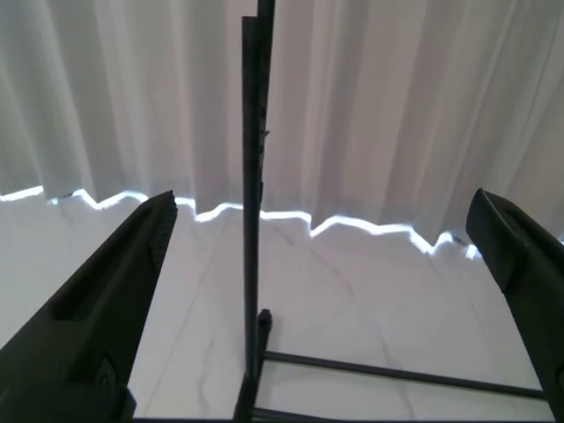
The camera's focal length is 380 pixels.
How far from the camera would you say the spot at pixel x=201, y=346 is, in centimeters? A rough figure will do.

Around 94 cm.

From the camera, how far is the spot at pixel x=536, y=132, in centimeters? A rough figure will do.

Around 114 cm.

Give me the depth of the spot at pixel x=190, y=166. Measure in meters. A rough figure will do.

It's 1.33 m away.

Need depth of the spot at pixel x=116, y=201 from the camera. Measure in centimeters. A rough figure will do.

Around 144 cm.

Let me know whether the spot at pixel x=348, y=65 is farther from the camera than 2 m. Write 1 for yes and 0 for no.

0

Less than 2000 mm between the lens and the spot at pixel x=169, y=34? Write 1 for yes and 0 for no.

1

